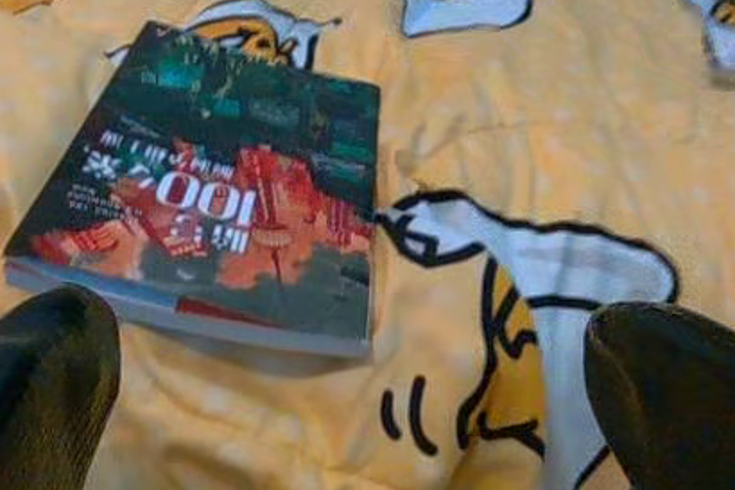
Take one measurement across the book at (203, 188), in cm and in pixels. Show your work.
Real size ≈ 13.7 cm
Opposite edges: (69, 150), (371, 236)
Apparent size = sqrt((371 - 69)^2 + (236 - 150)^2) = 314 px
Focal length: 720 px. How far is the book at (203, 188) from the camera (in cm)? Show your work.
Distance from the camera = focal length * real size / apparent size = 720 * 13.7 / 314 = 31.4 cm
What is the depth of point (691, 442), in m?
0.080
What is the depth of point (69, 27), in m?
0.469
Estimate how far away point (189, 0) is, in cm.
51.3
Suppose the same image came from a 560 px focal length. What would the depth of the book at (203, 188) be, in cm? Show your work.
Distance from the camera = focal length * real size / apparent size = 560 * 13.7 / 314 = 24.4 cm
